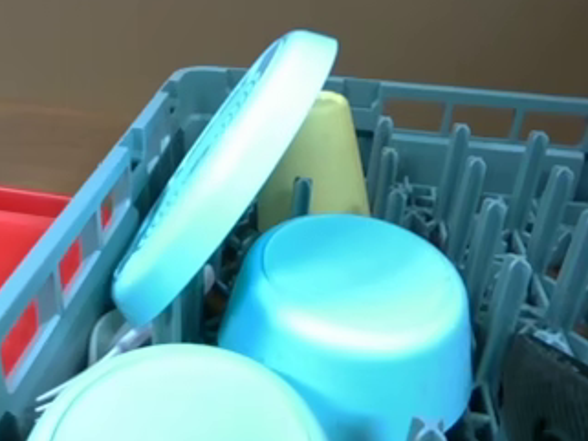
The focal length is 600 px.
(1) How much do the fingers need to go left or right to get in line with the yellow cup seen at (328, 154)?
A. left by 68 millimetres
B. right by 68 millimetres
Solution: B.
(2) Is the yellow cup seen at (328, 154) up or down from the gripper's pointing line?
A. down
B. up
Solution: A.
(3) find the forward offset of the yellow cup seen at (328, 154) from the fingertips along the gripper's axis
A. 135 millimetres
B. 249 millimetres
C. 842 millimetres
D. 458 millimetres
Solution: B.
